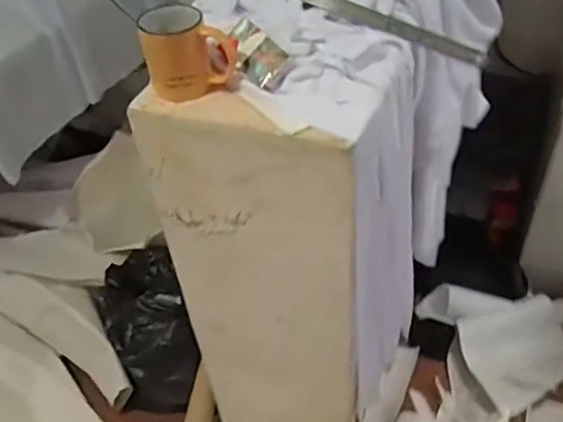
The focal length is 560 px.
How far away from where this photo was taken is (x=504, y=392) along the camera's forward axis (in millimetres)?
1477

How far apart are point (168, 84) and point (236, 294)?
1.307 ft

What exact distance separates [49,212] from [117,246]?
0.228 metres

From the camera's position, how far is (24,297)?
1.627 meters

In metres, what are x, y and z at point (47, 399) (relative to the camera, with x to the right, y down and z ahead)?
(-0.625, 0.504, 1.580)

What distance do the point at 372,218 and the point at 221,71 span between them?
28.6 cm

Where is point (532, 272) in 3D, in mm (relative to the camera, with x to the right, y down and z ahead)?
(738, 182, 1633)

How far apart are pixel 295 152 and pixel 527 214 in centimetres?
110.1

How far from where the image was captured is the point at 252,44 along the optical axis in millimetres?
716

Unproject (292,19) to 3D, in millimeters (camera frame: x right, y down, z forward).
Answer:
(16, -275, 797)

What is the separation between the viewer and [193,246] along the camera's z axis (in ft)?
2.973

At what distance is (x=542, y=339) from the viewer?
61.98 inches

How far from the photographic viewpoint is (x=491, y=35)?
1.032 meters

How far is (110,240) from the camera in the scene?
1.856 m

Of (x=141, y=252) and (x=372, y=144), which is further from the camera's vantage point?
(x=141, y=252)

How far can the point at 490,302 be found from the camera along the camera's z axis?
1.657m

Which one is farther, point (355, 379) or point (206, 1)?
point (355, 379)

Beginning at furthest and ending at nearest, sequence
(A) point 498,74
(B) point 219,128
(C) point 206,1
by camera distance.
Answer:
(A) point 498,74 > (C) point 206,1 > (B) point 219,128

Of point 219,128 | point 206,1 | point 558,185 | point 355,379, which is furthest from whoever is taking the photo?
point 558,185

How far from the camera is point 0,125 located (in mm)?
1494

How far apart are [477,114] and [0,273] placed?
133.5cm

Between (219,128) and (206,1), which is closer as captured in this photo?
(219,128)

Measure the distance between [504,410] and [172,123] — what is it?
1.199m
